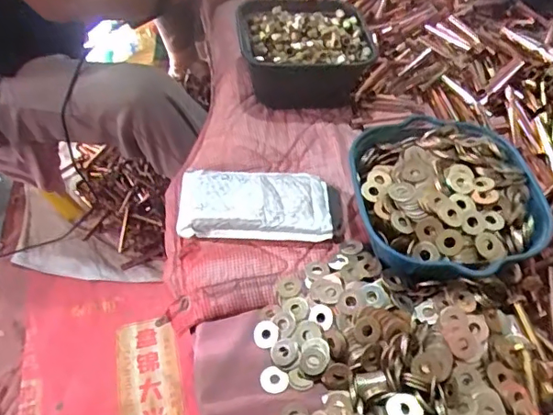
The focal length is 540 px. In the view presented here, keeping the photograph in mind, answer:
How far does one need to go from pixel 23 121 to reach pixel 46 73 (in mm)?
94

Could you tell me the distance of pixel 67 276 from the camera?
1.056 meters

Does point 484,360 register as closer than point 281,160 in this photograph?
Yes

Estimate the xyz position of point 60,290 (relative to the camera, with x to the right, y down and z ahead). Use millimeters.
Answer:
(-423, 162, 1032)

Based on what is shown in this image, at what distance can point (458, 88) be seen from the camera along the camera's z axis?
74.1 cm

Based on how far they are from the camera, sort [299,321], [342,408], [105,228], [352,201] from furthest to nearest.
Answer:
[105,228] > [352,201] > [299,321] > [342,408]

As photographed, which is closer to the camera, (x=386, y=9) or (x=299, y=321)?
(x=299, y=321)

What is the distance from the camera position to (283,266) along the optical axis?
0.555 metres

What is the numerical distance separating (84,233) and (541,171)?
86.1 cm

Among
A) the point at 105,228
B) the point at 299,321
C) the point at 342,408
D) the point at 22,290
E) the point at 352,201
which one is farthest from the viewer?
the point at 105,228

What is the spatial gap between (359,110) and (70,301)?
0.666m

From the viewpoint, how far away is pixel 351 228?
23.37 inches

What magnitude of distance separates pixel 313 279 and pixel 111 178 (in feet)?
2.352

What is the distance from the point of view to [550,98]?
2.254 ft

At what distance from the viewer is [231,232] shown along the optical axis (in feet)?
1.849

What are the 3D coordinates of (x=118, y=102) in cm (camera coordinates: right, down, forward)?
(-22.6, -15.1, 76.1)

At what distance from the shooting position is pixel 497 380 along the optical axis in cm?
47.1

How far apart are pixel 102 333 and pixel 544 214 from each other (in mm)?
777

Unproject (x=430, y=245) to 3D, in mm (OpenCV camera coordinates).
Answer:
(145, 36, 513)

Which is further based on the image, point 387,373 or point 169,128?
point 169,128

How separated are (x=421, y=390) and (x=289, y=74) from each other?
1.256ft

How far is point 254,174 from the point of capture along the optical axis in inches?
24.33

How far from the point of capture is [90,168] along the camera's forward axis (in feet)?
3.953
